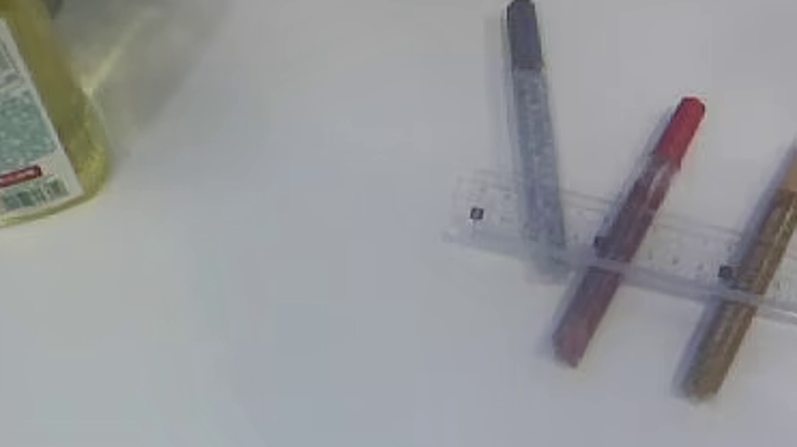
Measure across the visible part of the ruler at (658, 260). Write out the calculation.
Physical size ≈ 3.2 cm
Endpoints: (652, 289), (670, 216)
Size in pixels = sqrt((670 - 652)^2 + (289 - 216)^2) = 75 px
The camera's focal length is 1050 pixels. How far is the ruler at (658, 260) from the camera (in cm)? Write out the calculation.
Distance = focal length * physical size / size in pixels = 1050 * 3.2 / 75 = 44.8 cm
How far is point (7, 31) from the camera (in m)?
0.328
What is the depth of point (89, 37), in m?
0.460
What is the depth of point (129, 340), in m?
0.413
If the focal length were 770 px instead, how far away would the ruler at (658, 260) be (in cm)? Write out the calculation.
Distance = focal length * physical size / size in pixels = 770 * 3.2 / 75 = 32.9 cm
